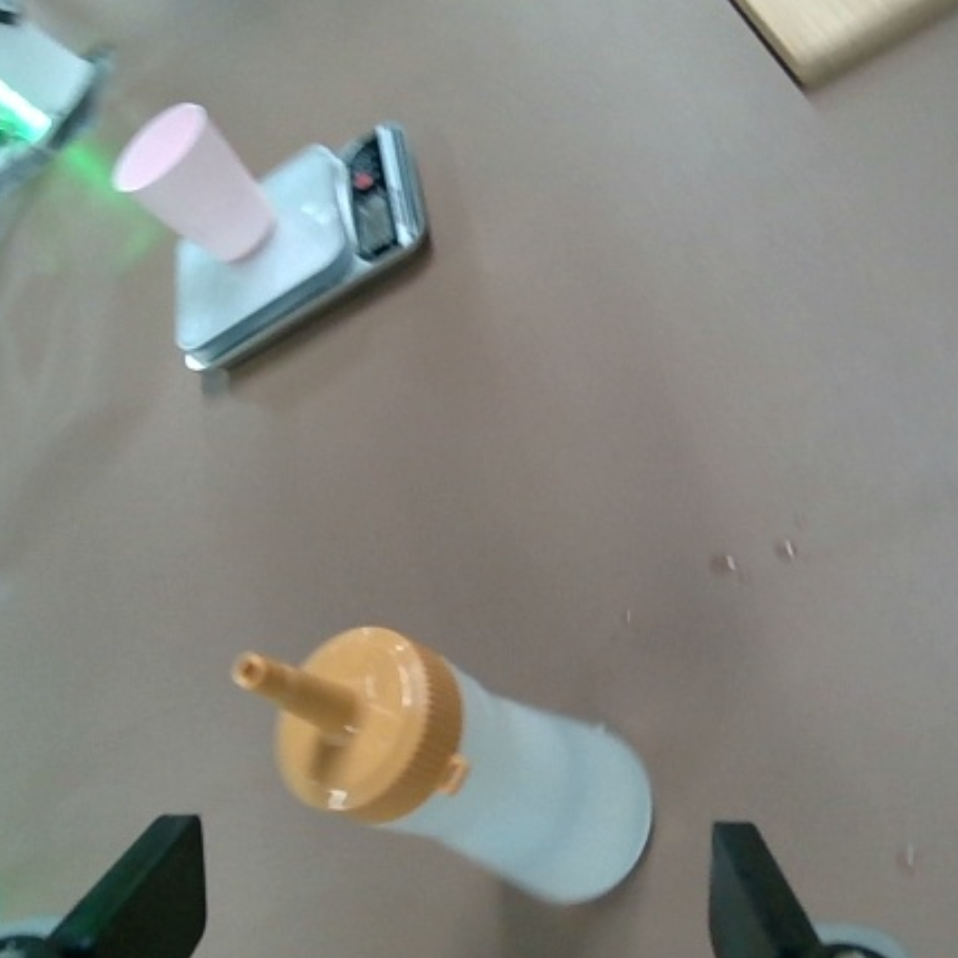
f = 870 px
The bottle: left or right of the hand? With respect to the fingers, the bottle is located on the left.
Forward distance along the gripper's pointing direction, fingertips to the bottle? Only counting the approach direction, the bottle is forward of the fingertip plane by 6.1 centimetres.
